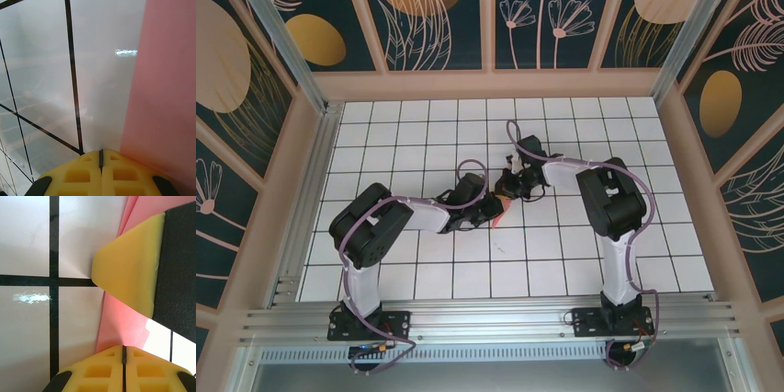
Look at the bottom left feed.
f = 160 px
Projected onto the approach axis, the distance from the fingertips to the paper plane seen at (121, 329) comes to 0.9 cm.
